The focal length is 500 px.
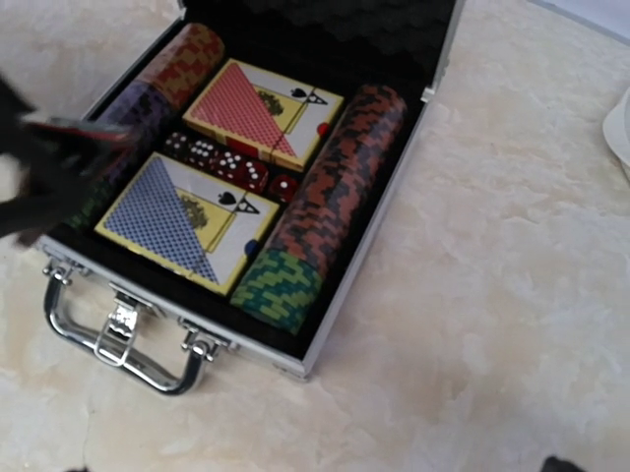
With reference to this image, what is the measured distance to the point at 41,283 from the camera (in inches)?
11.39

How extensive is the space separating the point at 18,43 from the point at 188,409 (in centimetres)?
35.5

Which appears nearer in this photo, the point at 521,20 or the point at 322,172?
the point at 322,172

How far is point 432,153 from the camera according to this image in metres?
0.351

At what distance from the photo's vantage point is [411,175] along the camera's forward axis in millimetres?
341

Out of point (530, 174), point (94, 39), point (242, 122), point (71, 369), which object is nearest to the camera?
point (71, 369)

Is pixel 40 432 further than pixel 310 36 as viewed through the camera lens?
No

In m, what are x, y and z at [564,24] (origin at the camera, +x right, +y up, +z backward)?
(0.250, 0.209, -0.441)

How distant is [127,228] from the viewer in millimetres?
282

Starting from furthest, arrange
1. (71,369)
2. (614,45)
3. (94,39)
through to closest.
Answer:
(614,45), (94,39), (71,369)

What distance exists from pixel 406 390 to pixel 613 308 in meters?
0.154

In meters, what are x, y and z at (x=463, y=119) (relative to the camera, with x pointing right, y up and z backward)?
(0.117, 0.089, -0.369)

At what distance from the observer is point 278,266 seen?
0.254m

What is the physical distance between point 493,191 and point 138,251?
23.7 centimetres

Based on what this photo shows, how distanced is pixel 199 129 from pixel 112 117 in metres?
0.058

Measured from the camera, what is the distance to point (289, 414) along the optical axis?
0.262 meters

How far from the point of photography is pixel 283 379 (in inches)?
10.66

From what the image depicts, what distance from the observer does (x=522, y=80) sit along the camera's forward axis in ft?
1.299

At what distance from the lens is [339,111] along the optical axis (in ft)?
1.086

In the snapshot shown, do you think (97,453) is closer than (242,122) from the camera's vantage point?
Yes

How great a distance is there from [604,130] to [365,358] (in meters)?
0.248

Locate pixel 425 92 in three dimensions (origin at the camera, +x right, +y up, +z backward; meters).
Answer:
(0.078, 0.097, -0.328)

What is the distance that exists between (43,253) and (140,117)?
107mm
